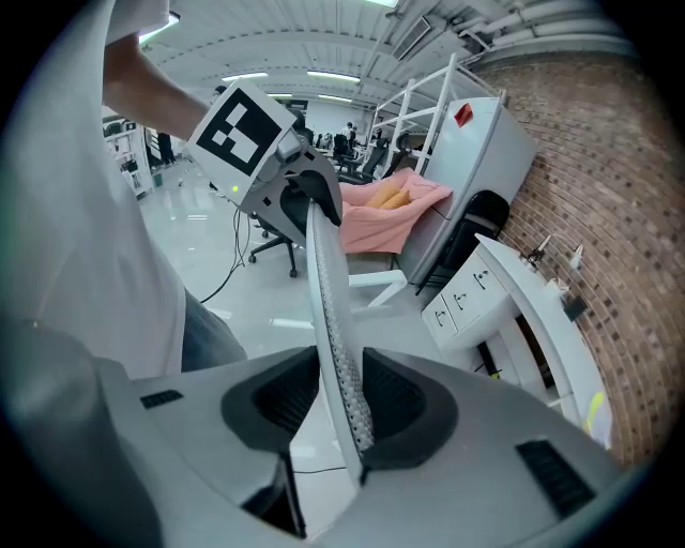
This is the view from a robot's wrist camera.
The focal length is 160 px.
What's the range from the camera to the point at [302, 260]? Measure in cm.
Around 137.1 cm.
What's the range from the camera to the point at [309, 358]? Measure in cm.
Around 8.8 cm.
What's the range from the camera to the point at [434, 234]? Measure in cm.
Around 105.9 cm.
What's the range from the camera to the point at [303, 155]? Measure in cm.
Around 14.0 cm.
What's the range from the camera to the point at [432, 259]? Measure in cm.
Around 118.7 cm.
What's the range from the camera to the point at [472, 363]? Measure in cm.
Around 91.4 cm.
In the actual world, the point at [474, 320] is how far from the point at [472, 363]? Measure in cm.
Around 54.7 cm.
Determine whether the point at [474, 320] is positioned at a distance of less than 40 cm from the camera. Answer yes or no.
No.
